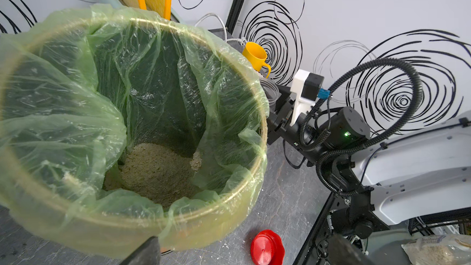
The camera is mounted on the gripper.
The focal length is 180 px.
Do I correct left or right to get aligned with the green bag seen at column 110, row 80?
Left, as far as I can tell.
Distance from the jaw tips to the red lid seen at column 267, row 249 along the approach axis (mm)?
Roughly 195 mm.
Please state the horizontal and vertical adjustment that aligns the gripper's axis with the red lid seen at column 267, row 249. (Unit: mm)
You'd move 50 mm right and 299 mm down.
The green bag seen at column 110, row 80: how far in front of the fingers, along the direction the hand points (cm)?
About 17.5 cm, forward only.
